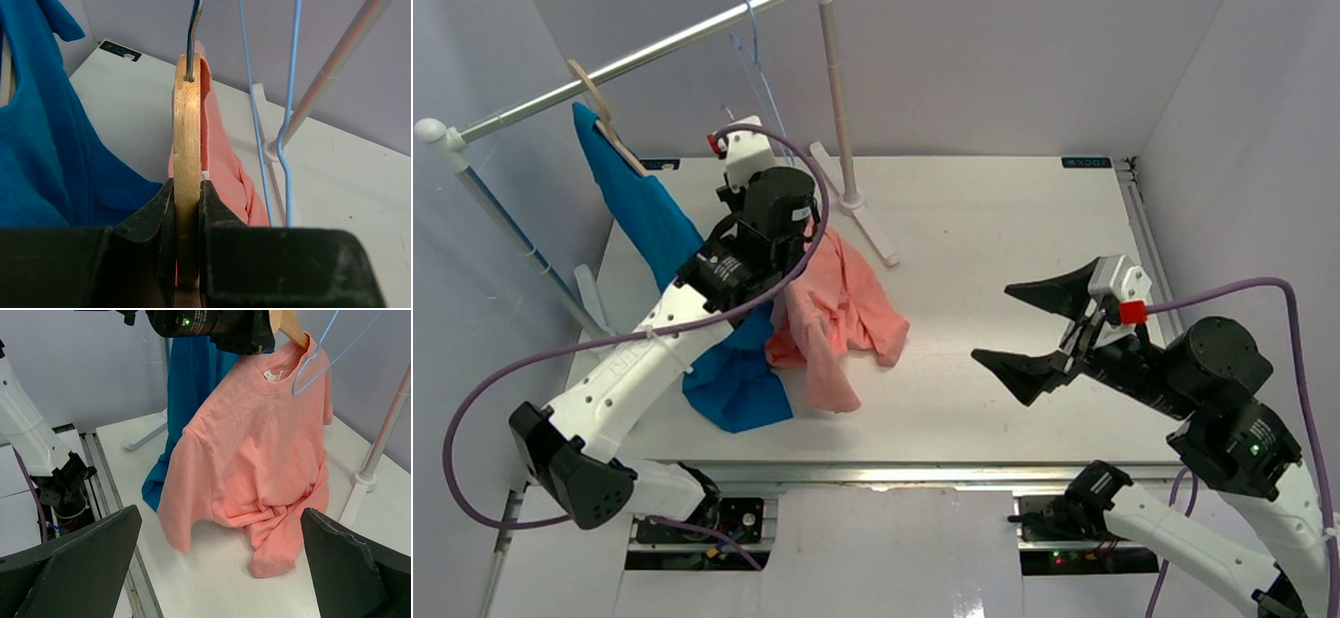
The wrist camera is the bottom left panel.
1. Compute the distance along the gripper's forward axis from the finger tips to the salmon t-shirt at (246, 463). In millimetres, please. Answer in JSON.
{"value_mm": 259}
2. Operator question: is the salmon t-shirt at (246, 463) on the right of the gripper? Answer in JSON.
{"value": true}
